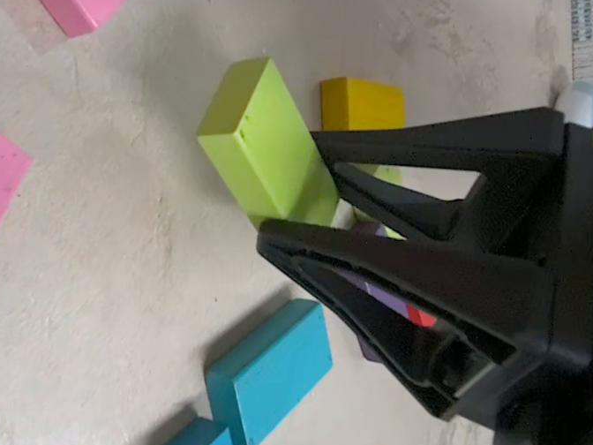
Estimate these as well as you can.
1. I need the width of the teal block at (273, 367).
1.3 inches
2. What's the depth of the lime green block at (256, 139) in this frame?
6.9 inches
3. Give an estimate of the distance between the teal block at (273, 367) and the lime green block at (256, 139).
3.4 inches
